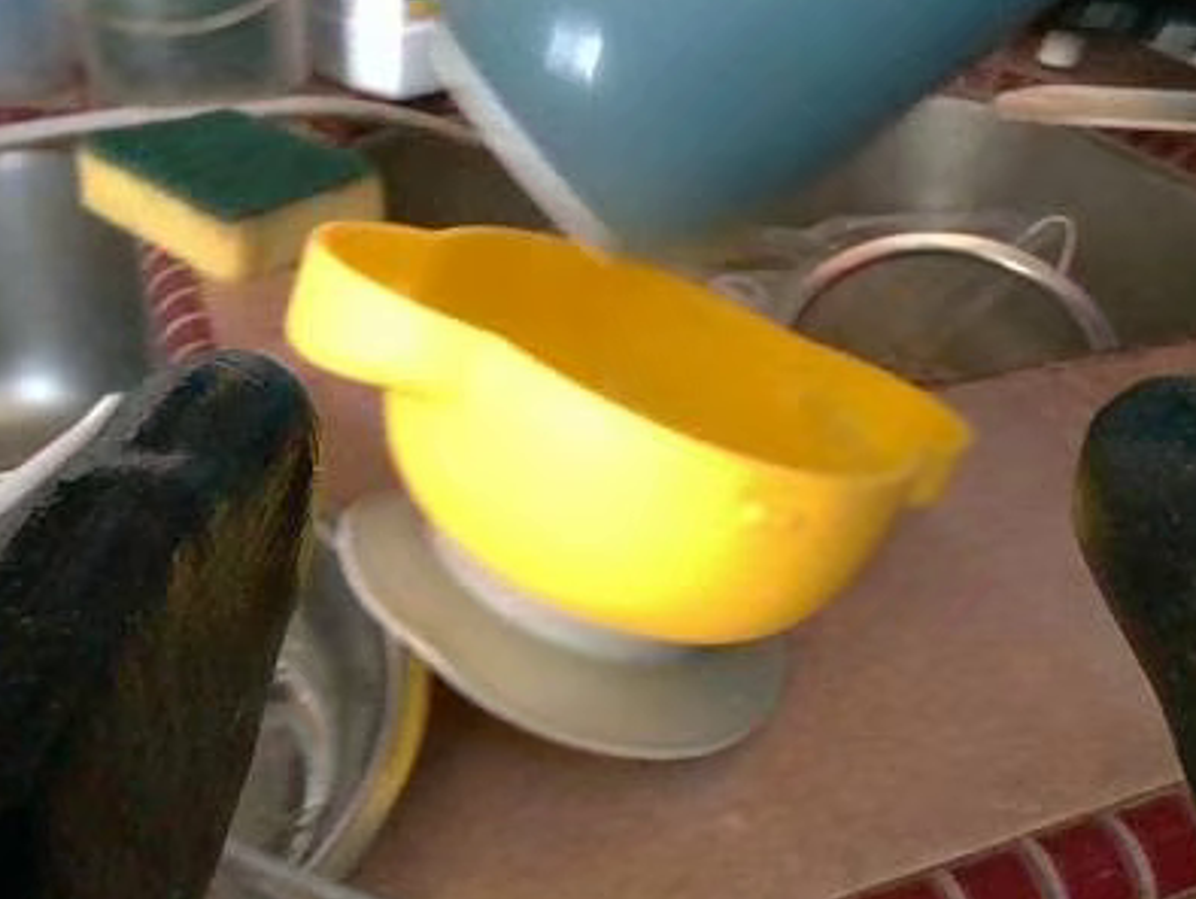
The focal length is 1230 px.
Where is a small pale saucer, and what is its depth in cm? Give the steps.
Location: (547, 663)
Edge pixels: (340, 568), (761, 725)
Apparent size = sqrt((761 - 340)^2 + (725 - 568)^2) = 449 px
Actual size: about 8.8 cm
Distance from the camera = focal length * actual size / apparent size = 1230 * 8.8 / 449 = 24.1 cm
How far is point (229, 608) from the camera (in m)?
0.080
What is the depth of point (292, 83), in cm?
55.0
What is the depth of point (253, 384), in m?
0.093
